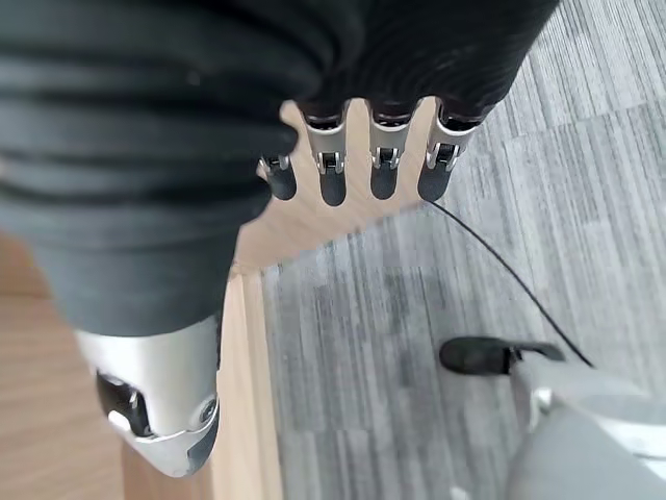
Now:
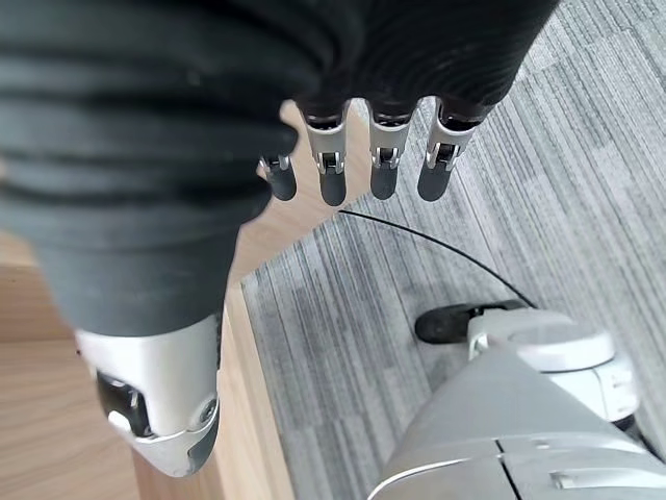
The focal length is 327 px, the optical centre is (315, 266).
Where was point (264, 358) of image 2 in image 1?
[272, 353]
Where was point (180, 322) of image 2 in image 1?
on the gripper
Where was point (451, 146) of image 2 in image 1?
on the gripper
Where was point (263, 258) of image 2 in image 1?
[289, 250]
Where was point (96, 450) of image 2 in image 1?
[82, 420]
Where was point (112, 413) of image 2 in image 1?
on the gripper
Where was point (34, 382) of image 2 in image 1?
[26, 342]
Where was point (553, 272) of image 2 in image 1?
[597, 322]
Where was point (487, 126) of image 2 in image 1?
[557, 155]
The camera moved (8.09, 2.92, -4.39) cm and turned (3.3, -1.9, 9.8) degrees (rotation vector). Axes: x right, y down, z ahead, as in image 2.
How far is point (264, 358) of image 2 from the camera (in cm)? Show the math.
In image 1: (272, 353)
Lens distortion: small
Without the rotation = (272, 353) rotated by (-3.3, 1.9, -9.8) degrees = (300, 378)
Parallax in x = 300 - 264 = 36 px
Pixels from centre = 300 - 315 = -15 px
Depth = (focal length × move right - pixels from centre × move ahead) / parallax = (327 × 8.09 - (-15) × (-4.39)) / 36 = (2645.43 - 65.85) / 36 = 2579.58 / 36 = 71.7 cm
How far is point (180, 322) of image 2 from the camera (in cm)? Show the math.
In image 1: it moves with the camera, so can't triangulate
Estimated depth ≈ 6.6 cm
